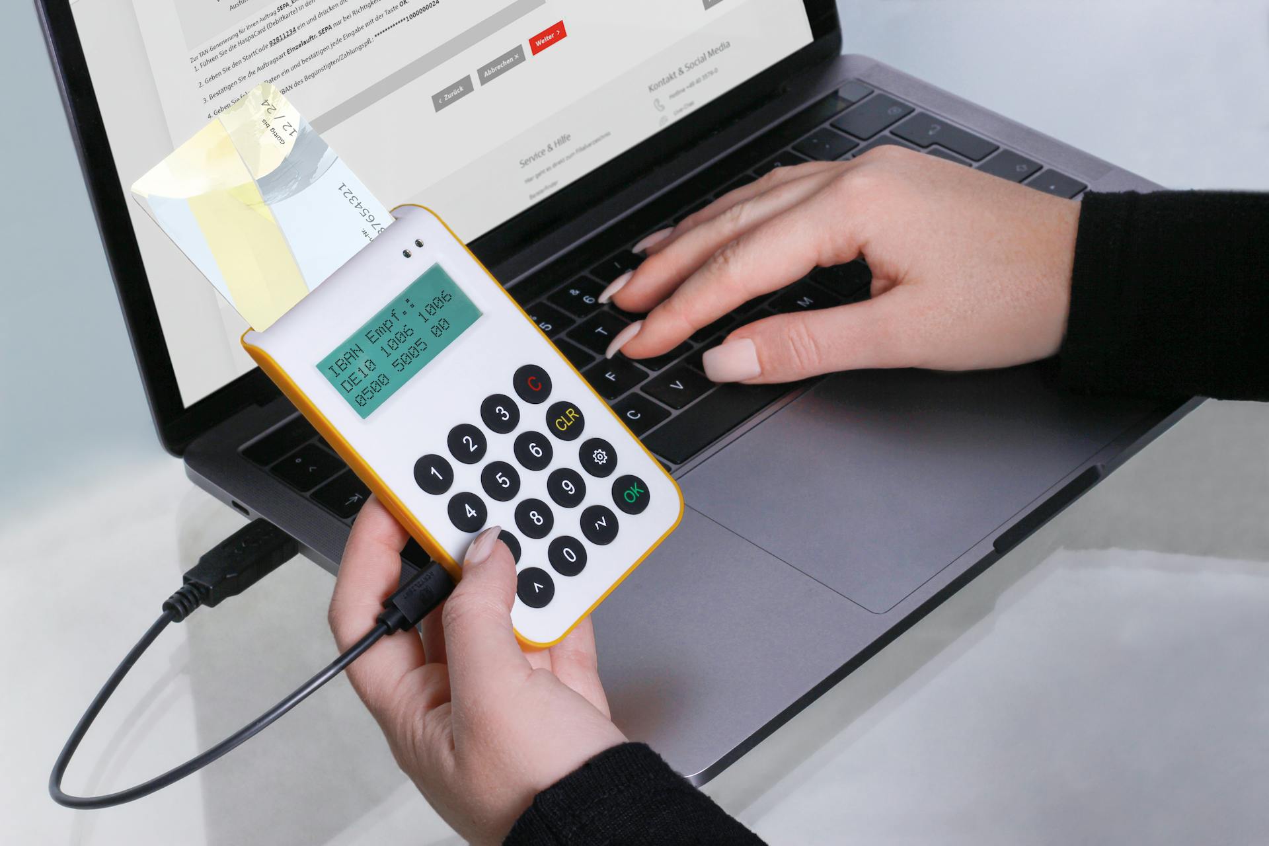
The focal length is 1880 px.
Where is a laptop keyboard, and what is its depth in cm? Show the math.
Pixel: (681, 375)
Edges: (306, 495), (972, 133)
Apparent size = sqrt((972 - 306)^2 + (495 - 133)^2) = 758 px
Actual size ≈ 27.3 cm
Depth = focal length * actual size / apparent size = 1880 * 27.3 / 758 = 67.7 cm
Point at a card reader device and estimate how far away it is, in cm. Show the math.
Pixel: (471, 423)
Edges: (326, 281), (627, 575)
Apparent size = sqrt((627 - 326)^2 + (575 - 281)^2) = 421 px
Actual size ≈ 12.2 cm
Depth = focal length * actual size / apparent size = 1880 * 12.2 / 421 = 54.5 cm
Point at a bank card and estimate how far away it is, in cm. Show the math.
Pixel: (262, 204)
Edges: (175, 151), (346, 260)
Apparent size = sqrt((346 - 175)^2 + (260 - 151)^2) = 203 px
Actual size ≈ 5.6 cm
Depth = focal length * actual size / apparent size = 1880 * 5.6 / 203 = 51.9 cm
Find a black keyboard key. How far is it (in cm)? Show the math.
Pixel: (711, 419)
Edges: (652, 451), (786, 384)
Apparent size = sqrt((786 - 652)^2 + (451 - 384)^2) = 150 px
Actual size ≈ 5.0 cm
Depth = focal length * actual size / apparent size = 1880 * 5.0 / 150 = 62.7 cm
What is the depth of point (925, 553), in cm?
58.8
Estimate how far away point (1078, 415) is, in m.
0.63
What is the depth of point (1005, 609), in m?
0.64
